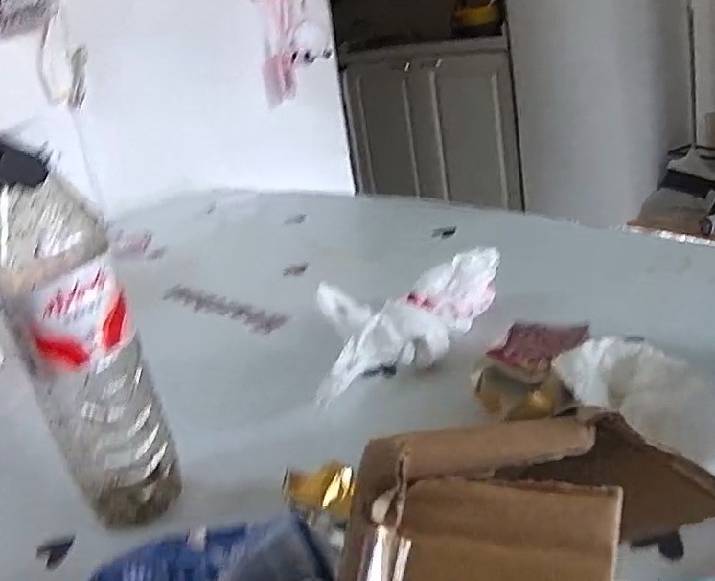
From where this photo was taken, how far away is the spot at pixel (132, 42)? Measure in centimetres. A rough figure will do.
Approx. 123 cm
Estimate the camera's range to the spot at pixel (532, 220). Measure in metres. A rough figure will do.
Approx. 0.78 m
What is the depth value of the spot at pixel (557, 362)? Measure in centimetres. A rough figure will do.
Approx. 38 cm
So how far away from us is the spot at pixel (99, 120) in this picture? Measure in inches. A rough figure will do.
Approx. 48 in
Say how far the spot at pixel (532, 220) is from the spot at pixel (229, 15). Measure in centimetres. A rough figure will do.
Approx. 87 cm
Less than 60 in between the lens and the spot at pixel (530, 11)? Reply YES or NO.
NO
